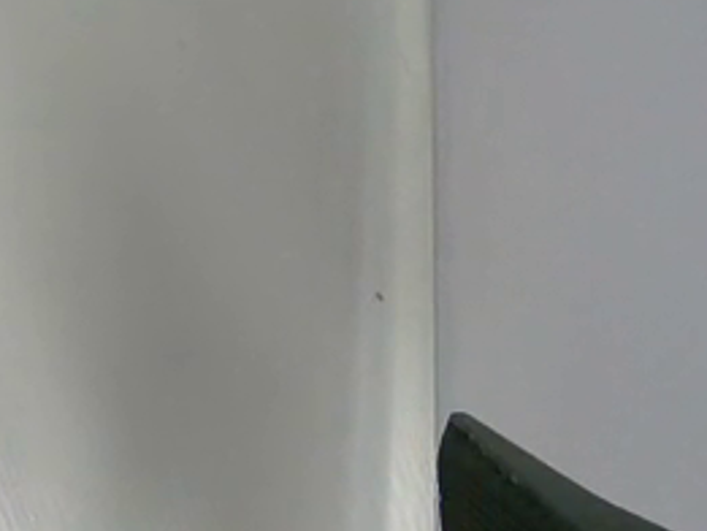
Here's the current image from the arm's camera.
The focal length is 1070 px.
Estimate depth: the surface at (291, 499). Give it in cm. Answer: roughly 37.6 cm
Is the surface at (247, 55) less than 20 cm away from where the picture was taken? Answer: no
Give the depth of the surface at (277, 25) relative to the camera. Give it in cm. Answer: roughly 40.3 cm
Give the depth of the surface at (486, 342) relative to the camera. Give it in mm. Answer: roughly 399 mm
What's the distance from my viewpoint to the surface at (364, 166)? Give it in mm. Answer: roughly 402 mm
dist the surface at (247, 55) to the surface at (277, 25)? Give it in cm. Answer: roughly 1.6 cm
